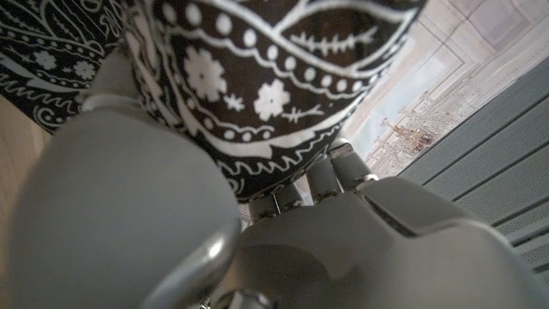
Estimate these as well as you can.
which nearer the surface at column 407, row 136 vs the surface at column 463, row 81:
surface at column 463, row 81
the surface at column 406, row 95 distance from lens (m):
0.52
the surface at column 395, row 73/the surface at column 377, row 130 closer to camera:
surface at column 395, row 73
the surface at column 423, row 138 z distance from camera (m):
0.61
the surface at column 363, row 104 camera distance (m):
0.52
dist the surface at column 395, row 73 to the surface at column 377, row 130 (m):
0.16
